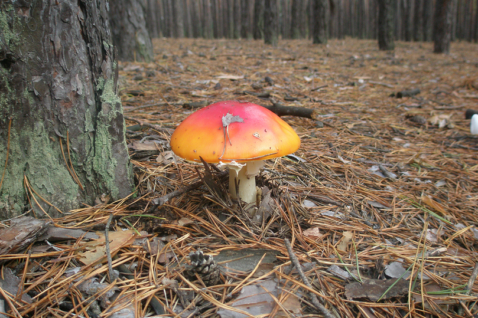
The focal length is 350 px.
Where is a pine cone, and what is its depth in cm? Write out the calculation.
Pixel: (203, 268)
Edges: (189, 255), (217, 281)
Size in the image = √((217 − 189)² + (281 − 255)²) = 38 px
Actual size ≈ 3.2 cm
Depth = focal length × actual size ÷ size in the image = 350 × 3.2 ÷ 38 = 29.5 cm
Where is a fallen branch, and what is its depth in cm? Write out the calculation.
Pixel: (292, 110)
Edges: (261, 105), (318, 116)
Size in the image = √((318 − 261)² + (116 − 105)²) = 58 px
Actual size ≈ 10.5 cm
Depth = focal length × actual size ÷ size in the image = 350 × 10.5 ÷ 58 = 63.4 cm
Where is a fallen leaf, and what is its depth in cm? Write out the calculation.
Pixel: (101, 248)
Edges: (78, 258), (135, 232)
Size in the image = √((135 − 78)² + (258 − 232)²) = 63 px
Actual size ≈ 5.8 cm
Depth = focal length × actual size ÷ size in the image = 350 × 5.8 ÷ 63 = 32.2 cm
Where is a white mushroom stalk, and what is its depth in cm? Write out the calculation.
Pixel: (243, 179)
Edges: (242, 164), (246, 202)
Size in the image = √((246 − 242)² + (202 − 164)²) = 38 px
Actual size ≈ 4.1 cm
Depth = focal length × actual size ÷ size in the image = 350 × 4.1 ÷ 38 = 37.8 cm
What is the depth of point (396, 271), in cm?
34.2
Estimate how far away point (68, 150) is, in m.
0.348
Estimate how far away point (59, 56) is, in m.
0.325
